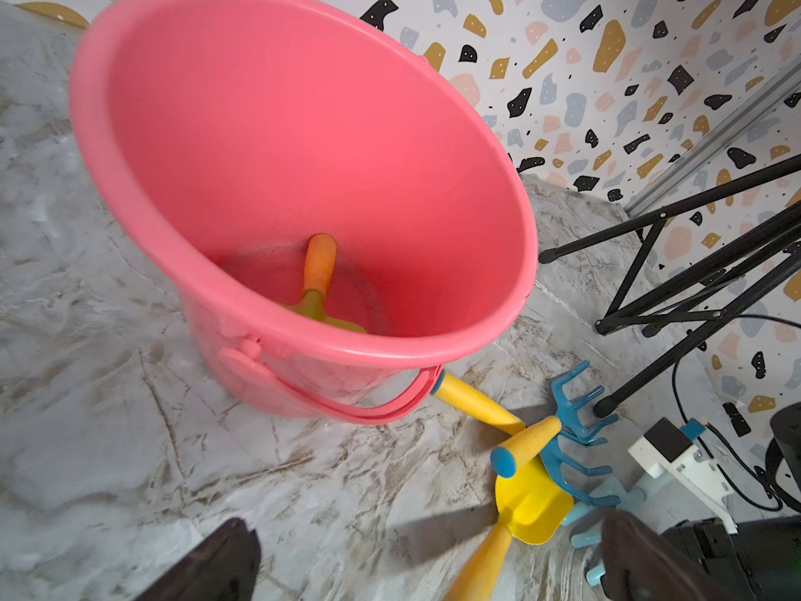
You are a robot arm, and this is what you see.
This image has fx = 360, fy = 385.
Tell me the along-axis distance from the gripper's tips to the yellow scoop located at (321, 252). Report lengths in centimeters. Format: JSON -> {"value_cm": 23.1}
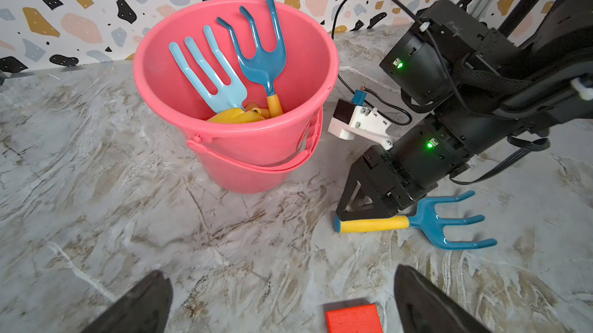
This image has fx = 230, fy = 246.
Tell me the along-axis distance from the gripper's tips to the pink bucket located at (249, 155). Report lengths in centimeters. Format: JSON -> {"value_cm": 13.6}
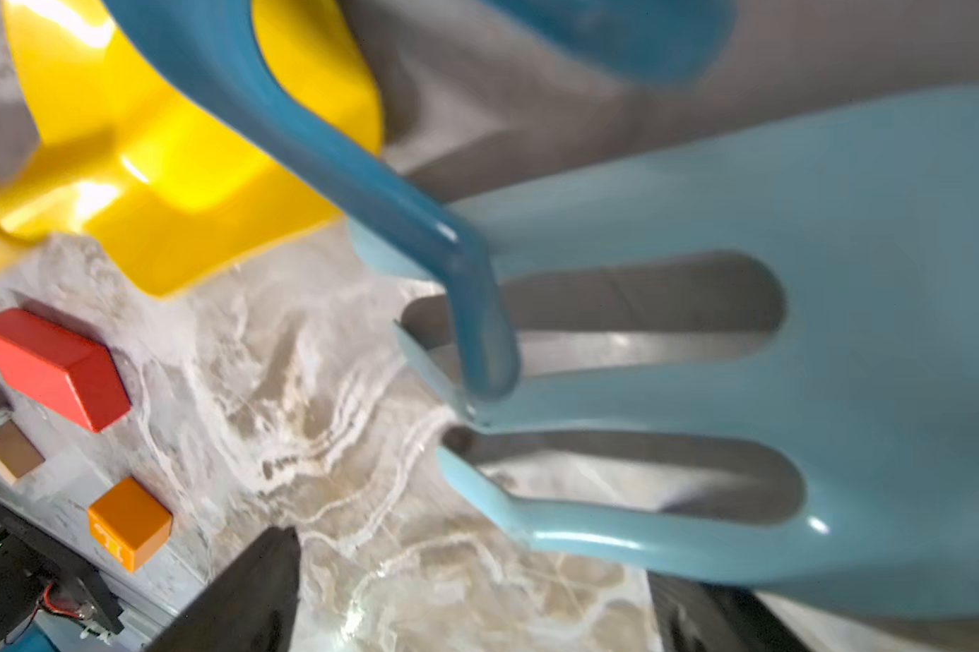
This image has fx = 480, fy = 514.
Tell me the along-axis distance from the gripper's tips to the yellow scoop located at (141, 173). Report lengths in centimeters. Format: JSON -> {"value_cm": 4.2}
